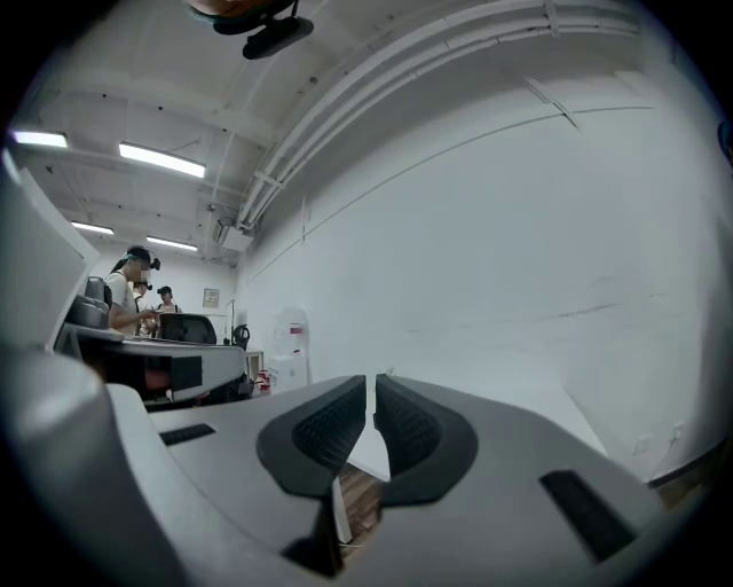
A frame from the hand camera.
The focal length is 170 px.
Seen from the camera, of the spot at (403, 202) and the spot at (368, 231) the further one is the spot at (368, 231).
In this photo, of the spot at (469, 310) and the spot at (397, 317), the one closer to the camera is the spot at (469, 310).
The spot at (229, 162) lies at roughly 184.4 centimeters from the camera.
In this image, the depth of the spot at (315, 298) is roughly 154.4 centimeters.
